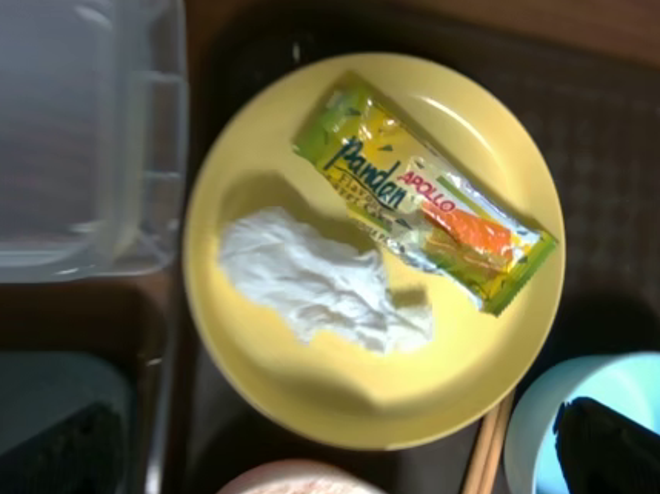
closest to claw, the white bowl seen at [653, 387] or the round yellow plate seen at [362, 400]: round yellow plate
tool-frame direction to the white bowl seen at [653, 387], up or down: down
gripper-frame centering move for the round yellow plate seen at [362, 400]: right by 0.013 m, down by 0.106 m
